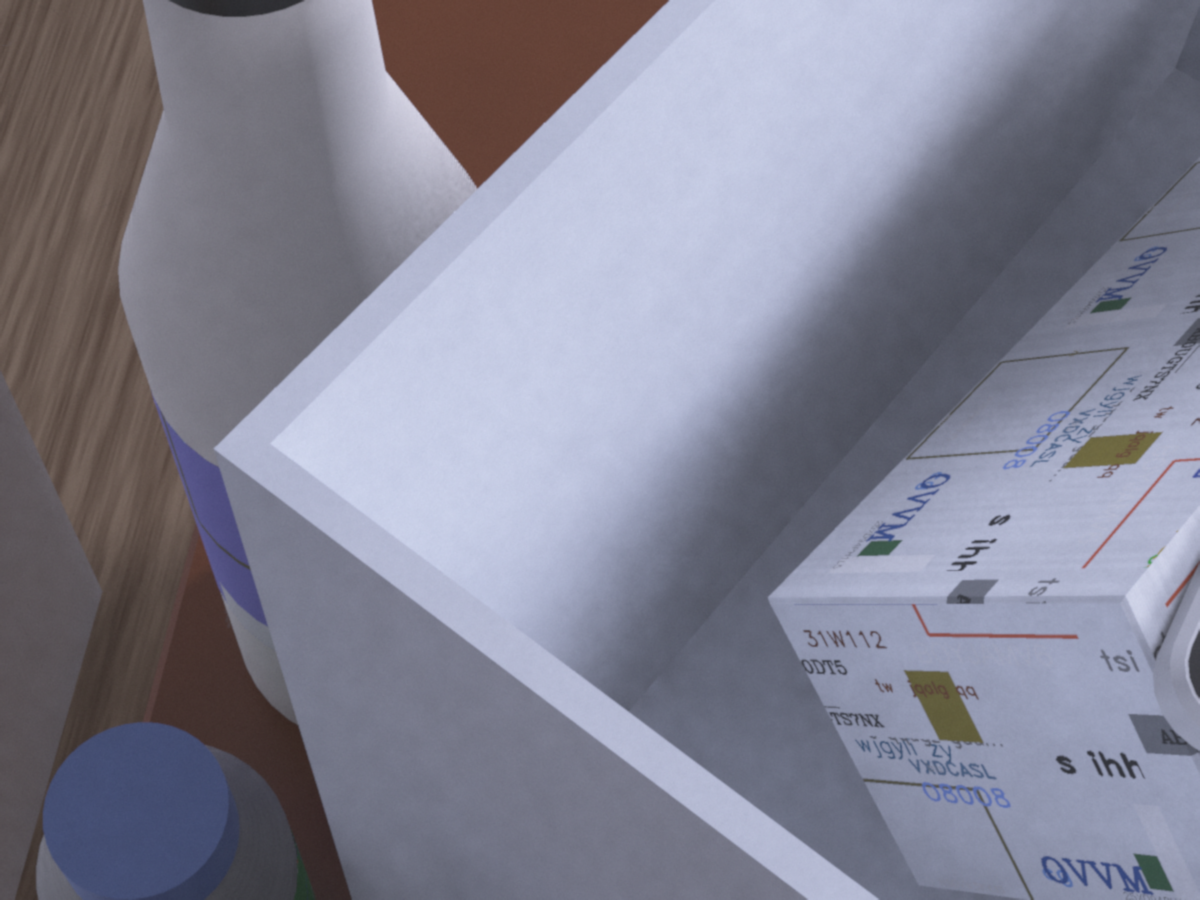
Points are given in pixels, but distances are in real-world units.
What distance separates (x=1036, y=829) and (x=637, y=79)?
15.5 centimetres

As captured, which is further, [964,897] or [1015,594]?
[964,897]

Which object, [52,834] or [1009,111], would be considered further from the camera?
[1009,111]

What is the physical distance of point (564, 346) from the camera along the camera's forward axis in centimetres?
28.7

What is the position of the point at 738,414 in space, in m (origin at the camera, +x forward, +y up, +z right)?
(0.380, 0.006, 0.025)

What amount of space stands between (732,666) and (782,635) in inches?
0.52

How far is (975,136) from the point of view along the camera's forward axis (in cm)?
40.5

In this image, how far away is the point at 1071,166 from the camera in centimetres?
49.6

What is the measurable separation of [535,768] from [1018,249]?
0.977 ft

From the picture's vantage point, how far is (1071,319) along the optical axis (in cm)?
40.1

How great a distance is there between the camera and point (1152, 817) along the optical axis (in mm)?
325

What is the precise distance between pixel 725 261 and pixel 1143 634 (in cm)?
8.3

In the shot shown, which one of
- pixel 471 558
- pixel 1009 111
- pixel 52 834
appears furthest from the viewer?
pixel 1009 111

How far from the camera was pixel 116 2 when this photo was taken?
5.190 ft

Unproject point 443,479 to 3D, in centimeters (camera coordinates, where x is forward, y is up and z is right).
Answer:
(27.8, -0.4, -2.1)

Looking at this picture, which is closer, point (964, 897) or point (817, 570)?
point (817, 570)

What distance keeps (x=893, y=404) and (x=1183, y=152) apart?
10.4 cm

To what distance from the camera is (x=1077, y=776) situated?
0.331m

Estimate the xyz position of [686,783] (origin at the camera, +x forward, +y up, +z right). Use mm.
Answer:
(211, -33, 9)

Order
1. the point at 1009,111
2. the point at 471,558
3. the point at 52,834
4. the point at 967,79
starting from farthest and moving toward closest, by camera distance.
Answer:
1. the point at 1009,111
2. the point at 967,79
3. the point at 52,834
4. the point at 471,558

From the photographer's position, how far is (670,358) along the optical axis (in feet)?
1.077

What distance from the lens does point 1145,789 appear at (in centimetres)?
32.2

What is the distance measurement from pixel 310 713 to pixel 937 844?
0.419 feet
